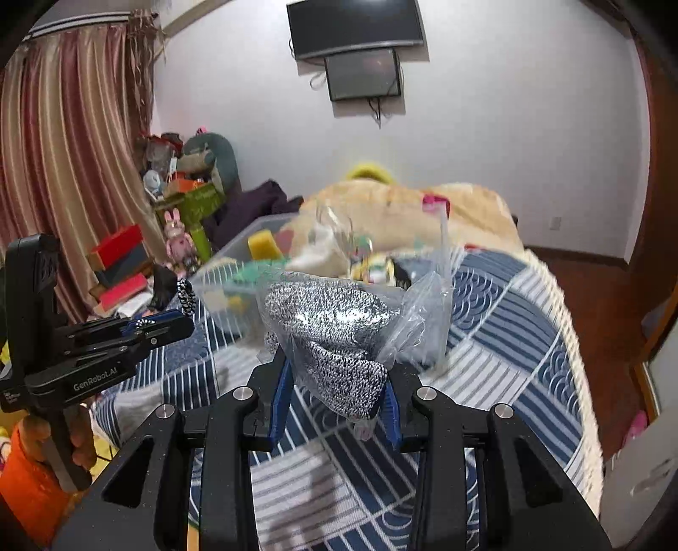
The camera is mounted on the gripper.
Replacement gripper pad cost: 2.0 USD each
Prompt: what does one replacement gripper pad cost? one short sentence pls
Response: One replacement gripper pad costs 2.0 USD.

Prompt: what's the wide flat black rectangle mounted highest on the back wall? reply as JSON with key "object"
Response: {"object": "TV screen"}

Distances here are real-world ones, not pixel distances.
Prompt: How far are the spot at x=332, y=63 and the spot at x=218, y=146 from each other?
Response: Around 91.7 centimeters

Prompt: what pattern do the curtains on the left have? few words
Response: vertical stripes

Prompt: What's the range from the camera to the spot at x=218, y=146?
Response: Around 148.5 centimeters

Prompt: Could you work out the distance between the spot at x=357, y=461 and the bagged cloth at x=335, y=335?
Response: Around 10.6 centimeters

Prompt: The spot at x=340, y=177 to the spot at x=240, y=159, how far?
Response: Around 72.5 centimeters

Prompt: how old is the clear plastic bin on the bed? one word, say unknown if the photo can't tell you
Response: Unknown

